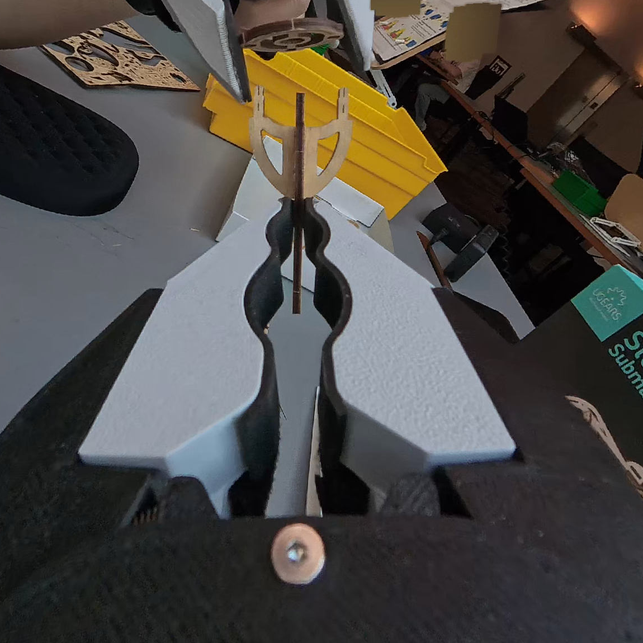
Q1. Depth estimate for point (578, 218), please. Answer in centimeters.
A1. Looks like 184.9 cm.

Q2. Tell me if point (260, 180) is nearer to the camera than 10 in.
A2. no

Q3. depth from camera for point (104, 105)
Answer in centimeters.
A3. That's 39.3 cm.

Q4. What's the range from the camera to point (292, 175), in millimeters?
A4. Point (292, 175) sits about 132 mm away.

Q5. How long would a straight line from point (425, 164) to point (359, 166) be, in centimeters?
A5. It's about 8.1 cm.

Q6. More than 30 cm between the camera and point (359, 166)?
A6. yes

